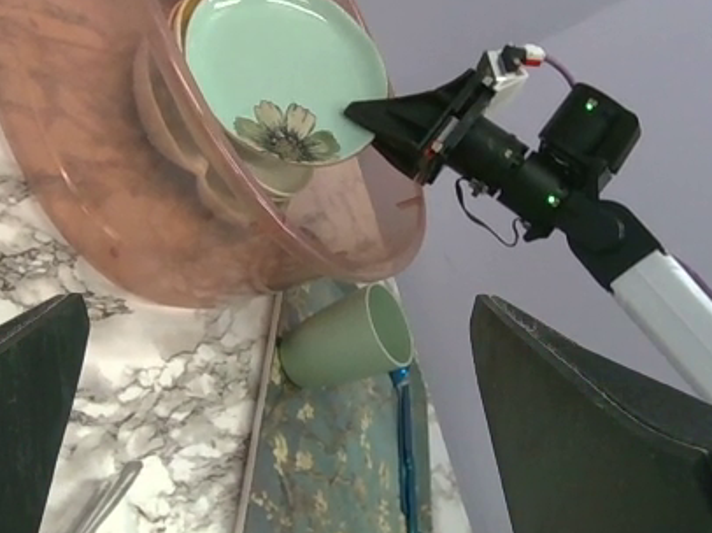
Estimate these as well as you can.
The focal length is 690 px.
**Question:** which is wider irl, the small green cup or the mint-green plate at (279, 58)?
**Answer:** mint-green plate

**Question:** Hey, the place where the small green cup at (358, 337) is: how would the mint-green plate at (279, 58) have to move to get there, in the camera's left/right, up/down and forward/back? [mm]
**Answer:** right: 69 / down: 248 / back: 54

